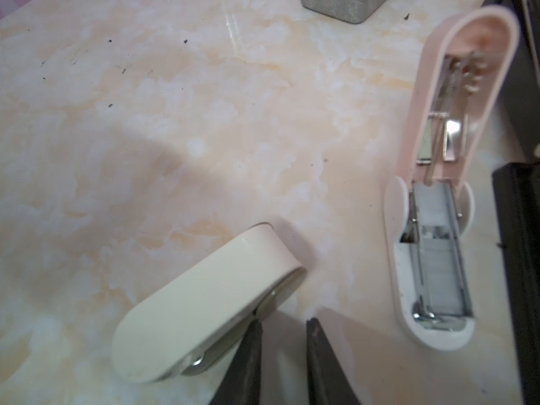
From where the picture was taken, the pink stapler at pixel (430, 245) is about 88 mm away.
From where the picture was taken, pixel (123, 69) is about 205 mm away.
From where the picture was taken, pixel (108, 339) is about 111 mm away.
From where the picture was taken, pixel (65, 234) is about 140 mm away.
